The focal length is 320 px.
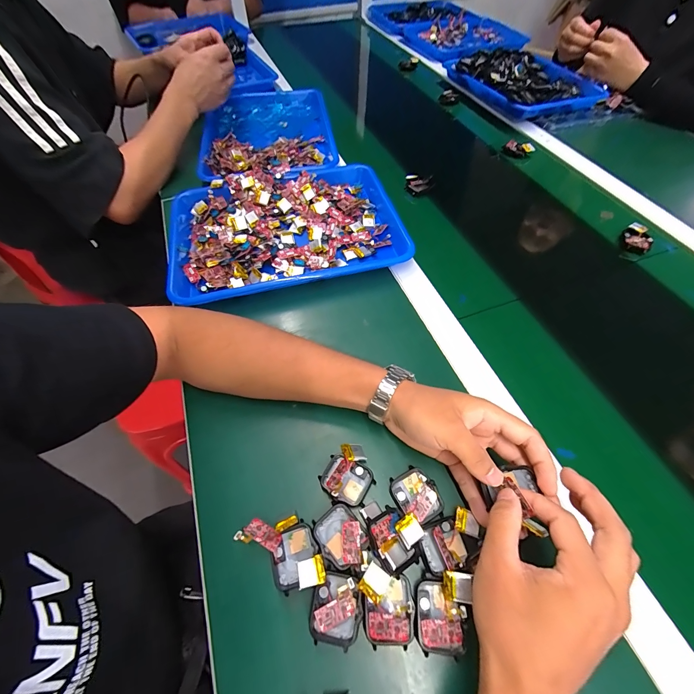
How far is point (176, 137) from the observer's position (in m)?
0.551

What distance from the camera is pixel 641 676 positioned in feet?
0.770

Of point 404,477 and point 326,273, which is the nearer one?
point 404,477

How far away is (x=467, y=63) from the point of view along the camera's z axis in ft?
2.409

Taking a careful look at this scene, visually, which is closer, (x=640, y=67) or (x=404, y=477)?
(x=404, y=477)

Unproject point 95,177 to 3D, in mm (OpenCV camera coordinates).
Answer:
(-394, -266, 498)

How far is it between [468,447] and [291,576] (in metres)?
0.181

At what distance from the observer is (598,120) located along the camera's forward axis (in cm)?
67.5

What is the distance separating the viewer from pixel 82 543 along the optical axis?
23.2cm

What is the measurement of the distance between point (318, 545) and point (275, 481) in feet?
0.233

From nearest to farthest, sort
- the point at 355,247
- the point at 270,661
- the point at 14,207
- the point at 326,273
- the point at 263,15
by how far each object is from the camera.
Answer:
the point at 270,661 < the point at 326,273 < the point at 355,247 < the point at 14,207 < the point at 263,15

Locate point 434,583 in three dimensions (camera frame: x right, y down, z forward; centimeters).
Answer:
(7.2, 19.3, 25.9)

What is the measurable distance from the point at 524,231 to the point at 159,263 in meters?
1.128

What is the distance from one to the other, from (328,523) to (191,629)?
0.571 feet

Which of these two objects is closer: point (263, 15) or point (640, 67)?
point (640, 67)

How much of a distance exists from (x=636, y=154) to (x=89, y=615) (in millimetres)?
1020

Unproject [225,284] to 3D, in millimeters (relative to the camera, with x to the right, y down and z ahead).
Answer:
(-162, -83, 421)

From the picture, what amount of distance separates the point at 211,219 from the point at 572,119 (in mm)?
779

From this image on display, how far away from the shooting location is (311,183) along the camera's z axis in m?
0.511

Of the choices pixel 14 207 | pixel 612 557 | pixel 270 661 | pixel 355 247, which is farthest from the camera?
pixel 14 207

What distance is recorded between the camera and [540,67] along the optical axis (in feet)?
2.459

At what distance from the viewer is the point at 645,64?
633 mm

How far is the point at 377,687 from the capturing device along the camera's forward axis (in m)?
0.232
